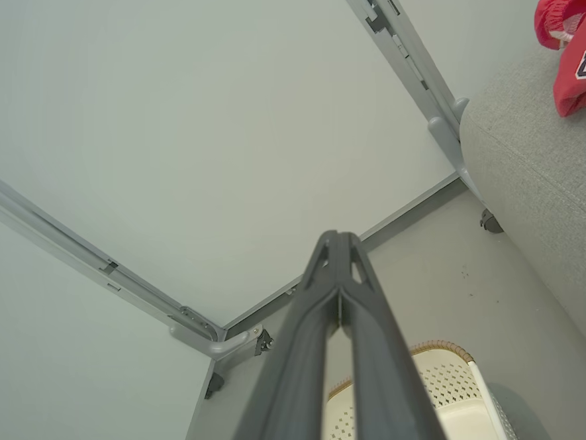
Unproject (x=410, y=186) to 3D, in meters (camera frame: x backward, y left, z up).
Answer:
(-0.829, -0.311, 0.088)

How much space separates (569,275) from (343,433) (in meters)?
0.428

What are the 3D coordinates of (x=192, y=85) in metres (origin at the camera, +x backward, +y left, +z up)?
(-0.749, 0.225, 0.303)

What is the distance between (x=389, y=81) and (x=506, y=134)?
40.9cm

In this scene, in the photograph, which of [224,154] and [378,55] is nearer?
[378,55]

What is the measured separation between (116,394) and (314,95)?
0.847 m

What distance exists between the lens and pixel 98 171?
2.898 ft

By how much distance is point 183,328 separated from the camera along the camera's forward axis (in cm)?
102.6

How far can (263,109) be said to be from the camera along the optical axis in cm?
76.2

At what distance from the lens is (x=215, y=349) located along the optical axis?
104.1cm

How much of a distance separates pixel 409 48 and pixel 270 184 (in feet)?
1.506

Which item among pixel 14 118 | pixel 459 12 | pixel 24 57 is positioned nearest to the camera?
pixel 459 12

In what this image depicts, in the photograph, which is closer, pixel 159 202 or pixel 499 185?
pixel 499 185

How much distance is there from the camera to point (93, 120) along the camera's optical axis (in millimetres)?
811

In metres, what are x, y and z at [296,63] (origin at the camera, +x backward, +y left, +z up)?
(-0.704, -0.007, 0.340)

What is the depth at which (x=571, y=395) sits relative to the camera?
1.322 feet

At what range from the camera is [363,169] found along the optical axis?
2.683 ft

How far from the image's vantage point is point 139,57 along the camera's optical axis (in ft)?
2.381

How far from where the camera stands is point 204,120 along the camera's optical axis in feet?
2.589

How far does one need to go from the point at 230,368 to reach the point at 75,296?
20.23 inches

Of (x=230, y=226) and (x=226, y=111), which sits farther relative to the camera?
(x=230, y=226)

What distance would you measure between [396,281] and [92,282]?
808mm

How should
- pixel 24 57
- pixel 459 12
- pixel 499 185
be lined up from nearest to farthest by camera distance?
pixel 499 185 → pixel 459 12 → pixel 24 57
